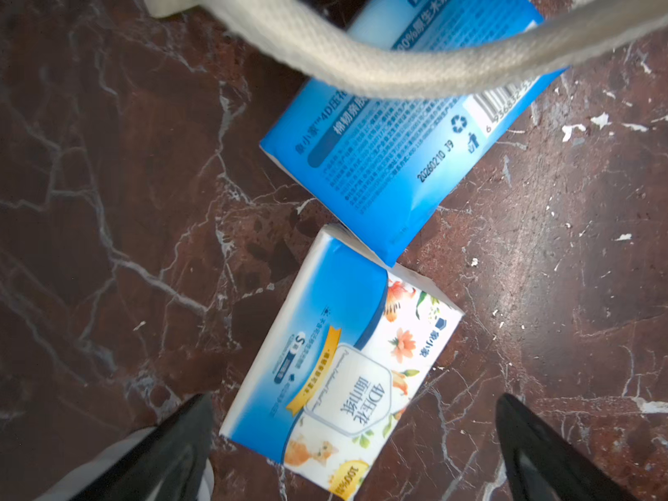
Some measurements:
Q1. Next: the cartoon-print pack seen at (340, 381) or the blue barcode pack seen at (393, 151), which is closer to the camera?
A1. The blue barcode pack

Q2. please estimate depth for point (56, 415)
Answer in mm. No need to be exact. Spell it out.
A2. Two hundred sixty-two millimetres

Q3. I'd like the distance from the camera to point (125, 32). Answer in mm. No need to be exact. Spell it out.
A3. Two hundred six millimetres

